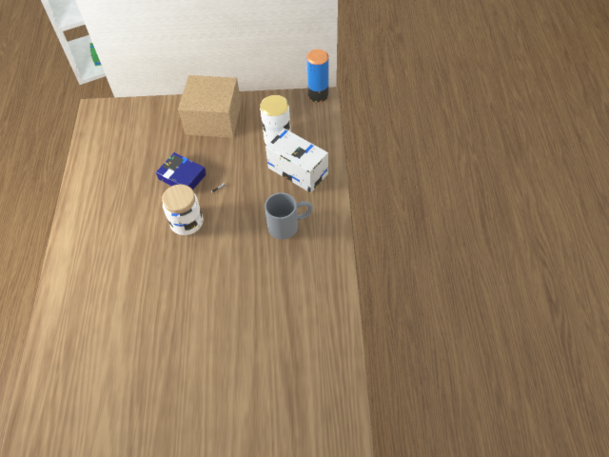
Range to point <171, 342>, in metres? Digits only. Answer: 1.21
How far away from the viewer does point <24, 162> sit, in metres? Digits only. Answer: 2.33
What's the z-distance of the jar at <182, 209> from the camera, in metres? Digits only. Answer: 1.27
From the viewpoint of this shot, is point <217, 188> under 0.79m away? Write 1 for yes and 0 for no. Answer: 0
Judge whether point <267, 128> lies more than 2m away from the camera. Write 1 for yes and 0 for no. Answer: 0
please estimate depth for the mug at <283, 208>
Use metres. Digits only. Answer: 1.35
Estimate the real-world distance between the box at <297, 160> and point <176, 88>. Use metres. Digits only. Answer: 0.72
